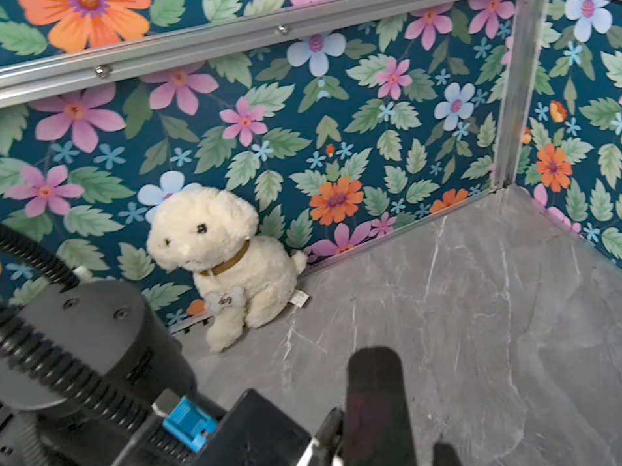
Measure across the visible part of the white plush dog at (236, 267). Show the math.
Real span ≈ 21.9 cm
Opposite edges: (186, 189), (270, 320)
Apparent span = √((270 − 186)² + (320 − 189)²) = 156 px
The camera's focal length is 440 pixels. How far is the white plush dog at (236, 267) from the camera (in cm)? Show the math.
Depth = focal length × real span / apparent span = 440 × 21.9 / 156 = 61.8 cm
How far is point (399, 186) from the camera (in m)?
0.83
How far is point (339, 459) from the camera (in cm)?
9.0
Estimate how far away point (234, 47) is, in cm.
52.4
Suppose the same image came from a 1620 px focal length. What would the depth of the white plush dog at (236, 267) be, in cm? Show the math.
Depth = focal length × real span / apparent span = 1620 × 21.9 / 156 = 227.4 cm
